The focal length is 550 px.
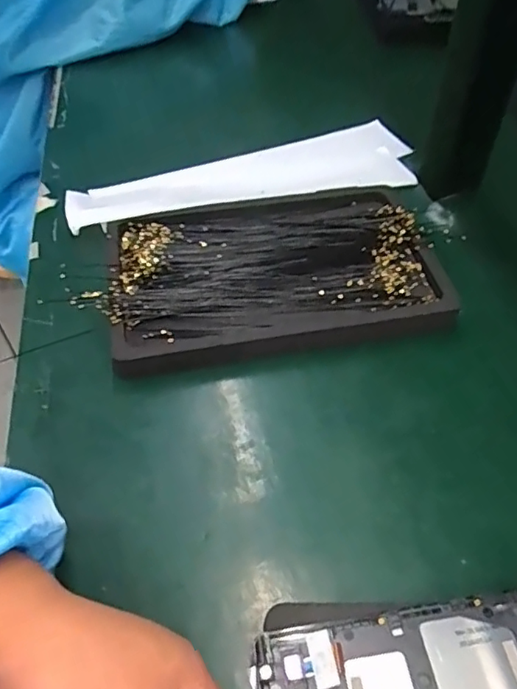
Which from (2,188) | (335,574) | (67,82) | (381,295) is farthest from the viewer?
(2,188)

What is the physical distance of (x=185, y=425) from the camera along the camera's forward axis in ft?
1.144

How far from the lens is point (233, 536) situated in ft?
1.012

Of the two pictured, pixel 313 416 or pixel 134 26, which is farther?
pixel 134 26

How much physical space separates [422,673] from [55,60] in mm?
722

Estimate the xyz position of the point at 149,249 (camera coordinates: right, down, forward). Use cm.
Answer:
(-8.4, -7.3, 42.4)

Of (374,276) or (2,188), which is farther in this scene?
(2,188)

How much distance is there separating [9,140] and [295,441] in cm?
61.7

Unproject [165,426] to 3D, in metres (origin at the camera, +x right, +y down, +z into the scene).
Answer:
(-0.059, 0.052, 0.348)

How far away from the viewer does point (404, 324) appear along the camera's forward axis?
1.243 ft

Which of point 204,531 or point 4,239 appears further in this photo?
point 4,239

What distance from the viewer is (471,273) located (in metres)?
0.412

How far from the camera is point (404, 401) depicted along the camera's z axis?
355mm

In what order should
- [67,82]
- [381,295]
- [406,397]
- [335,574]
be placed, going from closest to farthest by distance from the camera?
1. [335,574]
2. [406,397]
3. [381,295]
4. [67,82]

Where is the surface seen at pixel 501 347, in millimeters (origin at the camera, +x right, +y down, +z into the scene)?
(165, 2, 373)

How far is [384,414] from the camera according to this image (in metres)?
0.352

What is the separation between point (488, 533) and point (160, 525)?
0.184 metres

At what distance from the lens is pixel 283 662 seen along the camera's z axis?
0.797 ft

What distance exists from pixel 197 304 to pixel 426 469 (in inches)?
7.57

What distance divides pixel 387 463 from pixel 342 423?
0.122ft

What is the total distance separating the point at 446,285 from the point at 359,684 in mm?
266

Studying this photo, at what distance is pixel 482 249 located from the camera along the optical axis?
438 millimetres

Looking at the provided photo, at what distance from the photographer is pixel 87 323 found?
0.379 meters
